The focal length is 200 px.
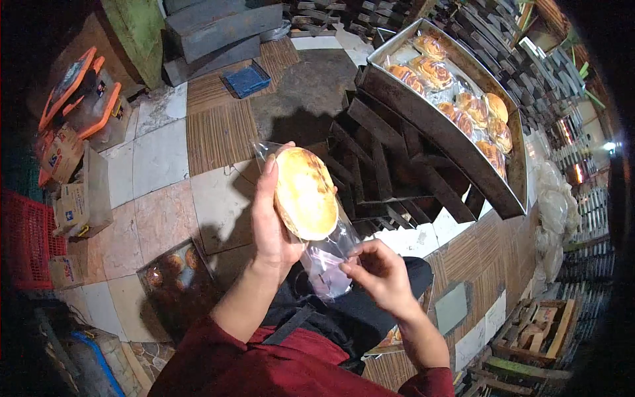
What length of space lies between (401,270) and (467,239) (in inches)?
47.15

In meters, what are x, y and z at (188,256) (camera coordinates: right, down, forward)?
(-0.559, 0.256, 0.756)

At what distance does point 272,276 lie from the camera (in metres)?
0.223

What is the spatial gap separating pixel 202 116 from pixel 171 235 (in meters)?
0.657

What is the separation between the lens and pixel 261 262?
210mm

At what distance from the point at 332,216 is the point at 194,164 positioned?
0.913 m

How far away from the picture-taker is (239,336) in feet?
0.817

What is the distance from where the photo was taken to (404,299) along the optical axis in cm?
22.8

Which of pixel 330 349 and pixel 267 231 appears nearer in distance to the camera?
pixel 267 231

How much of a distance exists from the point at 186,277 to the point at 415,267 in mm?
900

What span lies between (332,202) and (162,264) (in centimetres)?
90.9

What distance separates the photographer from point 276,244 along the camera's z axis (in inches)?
8.00

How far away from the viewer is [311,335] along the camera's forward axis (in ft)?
1.172

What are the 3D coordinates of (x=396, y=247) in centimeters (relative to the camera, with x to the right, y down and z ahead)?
(43.6, 25.6, 98.4)

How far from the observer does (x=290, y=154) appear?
221 mm

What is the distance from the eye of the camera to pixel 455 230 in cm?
104.0

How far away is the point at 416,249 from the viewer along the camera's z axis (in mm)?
970

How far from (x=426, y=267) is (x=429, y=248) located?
0.564 meters

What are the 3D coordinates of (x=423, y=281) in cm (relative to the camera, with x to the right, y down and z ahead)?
(31.3, 23.2, 48.0)
